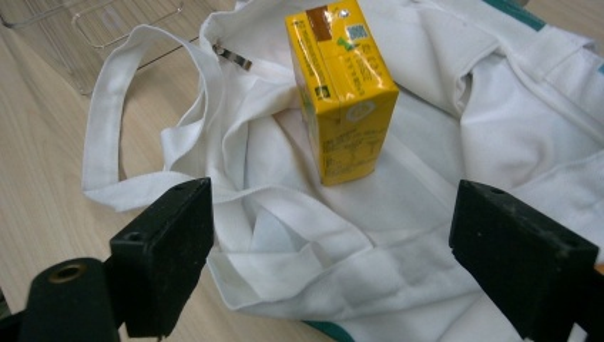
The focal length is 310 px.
**Could you estimate how much farther the point at (155, 156) is from the camera than the yellow carton at (342, 91)? Answer in a sentence.**
The point at (155, 156) sits 112 mm further back.

**Of the point at (157, 297) and the white bag at (440, 177), which lies nearer to the camera? Answer in a sentence.**
It looks like the point at (157, 297) is nearer.

**Please compare the point at (496, 34) and the point at (191, 281) and say which is nearer to the camera. Answer in a sentence.**
Pretty sure it's the point at (191, 281).

**I want the depth gap: how far behind the point at (577, 97) is the point at (120, 177)? Tell me briefly.**
by 56 mm

**At what distance from the camera does the point at (106, 201) appear? Tell me briefly.**
Somewhere near 198 mm.

